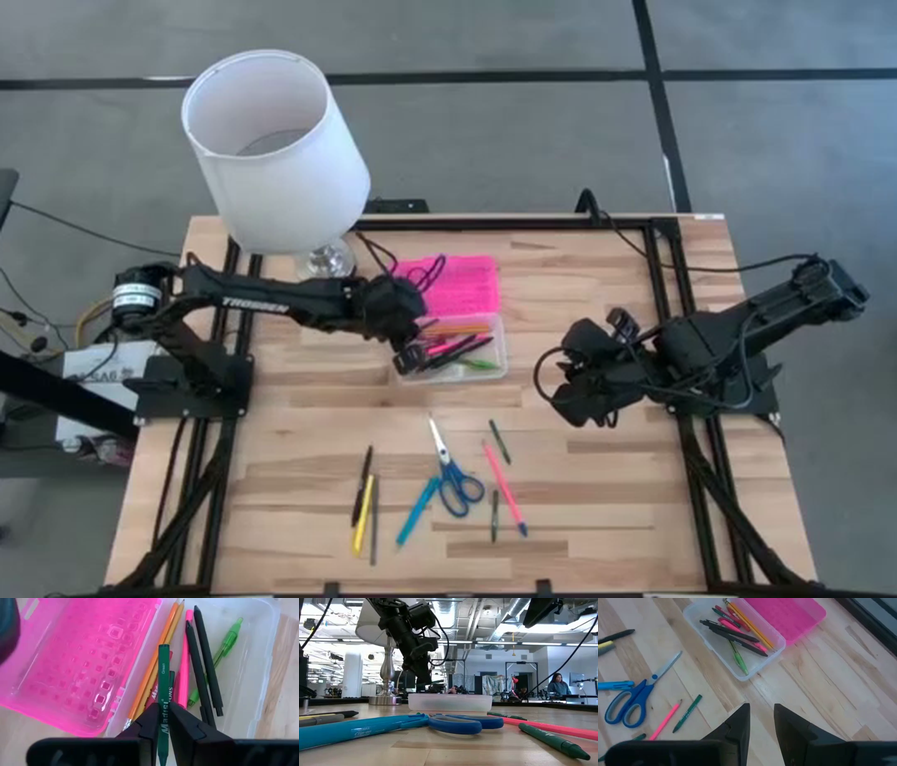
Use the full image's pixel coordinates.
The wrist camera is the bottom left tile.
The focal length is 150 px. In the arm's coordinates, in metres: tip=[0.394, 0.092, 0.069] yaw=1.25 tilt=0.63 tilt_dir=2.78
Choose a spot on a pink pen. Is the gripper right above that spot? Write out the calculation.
Pink pen: at (184, 668)
Spot straight below the gripper: (157, 716)
Gap right in the image ≈ 0.031 m
Gap up in the image ≈ 0.055 m
Image right, in the arm's axes = (cos(yaw), sin(yaw)) = (cos(1.25), sin(1.25)) = (0.315, 0.949)
Image up, in the arm's axes = (-sin(yaw), cos(yaw)) = (-0.949, 0.315)
Move = gap right × image right + gap up × image up = 0.031 × (0.315, 0.949) + 0.055 × (-0.949, 0.315) = (-0.042, 0.047) m
Goal = tip + move = (0.394, 0.092) + (-0.042, 0.047) = (0.352, 0.139) m
Distance to move = √((-0.042)² + 0.047²) = 0.063 m
Lined up (within 0.02 m)? 0.063 ≥ 0.02, so no
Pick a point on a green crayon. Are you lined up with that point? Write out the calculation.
Green crayon: at (164, 687)
Spot straight below the gripper: (157, 716)
Gap right in the image ≈ -0.001 m
Gap up in the image ≈ 0.015 m
Image right, in the arm's axes = (cos(yaw), sin(yaw)) = (cos(1.25), sin(1.25)) = (0.315, 0.949)
Image up, in the arm's axes = (-sin(yaw), cos(yaw)) = (-0.949, 0.315)
Move = gap right × image right + gap up × image up = -0.001 × (0.315, 0.949) + 0.015 × (-0.949, 0.315) = (-0.015, 0.004) m
Goal = tip + move = (0.394, 0.092) + (-0.015, 0.004) = (0.379, 0.096) m
Distance to move = √((-0.015)² + 0.004²) = 0.016 m
Lined up (within 0.02 m)? 0.016 < 0.02, so yes
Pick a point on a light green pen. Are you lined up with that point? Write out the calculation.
Light green pen: at (224, 646)
Spot straight below the gripper: (157, 716)
Gap right in the image ≈ 0.084 m
Gap up in the image ≈ 0.084 m
Image right, in the arm's axes = (cos(yaw), sin(yaw)) = (cos(1.25), sin(1.25)) = (0.315, 0.949)
Image up, in the arm's axes = (-sin(yaw), cos(yaw)) = (-0.949, 0.315)
Move = gap right × image right + gap up × image up = 0.084 × (0.315, 0.949) + 0.084 × (-0.949, 0.315) = (-0.053, 0.106) m
Goal = tip + move = (0.394, 0.092) + (-0.053, 0.106) = (0.341, 0.198) m
Distance to move = √((-0.053)² + 0.106²) = 0.119 m
Lined up (within 0.02 m)? 0.119 ≥ 0.02, so no
